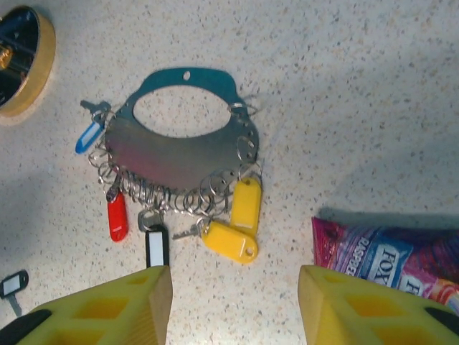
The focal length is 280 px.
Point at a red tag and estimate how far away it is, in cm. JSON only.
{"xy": [117, 208], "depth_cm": 27.1}
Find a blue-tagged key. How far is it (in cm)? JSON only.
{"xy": [99, 111], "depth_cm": 31.1}
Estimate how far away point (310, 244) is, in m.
0.192
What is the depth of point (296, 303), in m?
0.190
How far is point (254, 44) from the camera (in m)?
0.238
